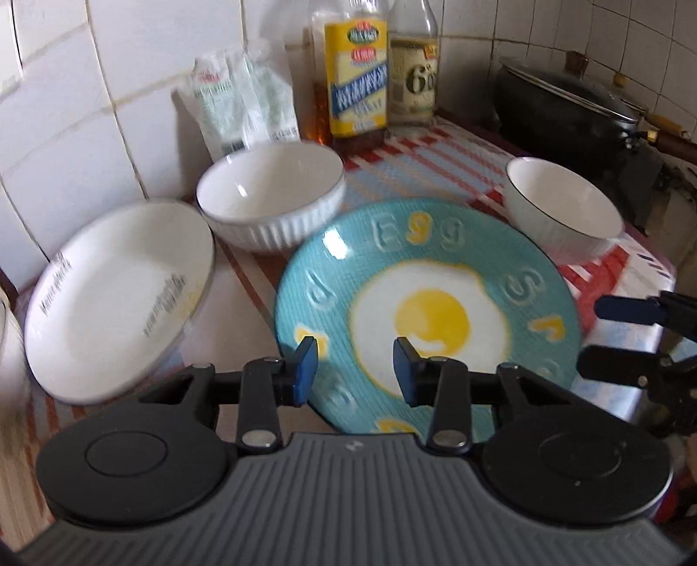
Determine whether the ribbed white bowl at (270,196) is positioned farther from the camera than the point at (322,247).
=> yes
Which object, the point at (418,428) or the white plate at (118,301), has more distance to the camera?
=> white plate at (118,301)
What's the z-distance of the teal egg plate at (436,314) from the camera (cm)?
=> 21.4
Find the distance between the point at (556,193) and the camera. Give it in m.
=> 0.262
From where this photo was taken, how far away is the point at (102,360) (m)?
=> 0.189
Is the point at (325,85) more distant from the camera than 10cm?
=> yes
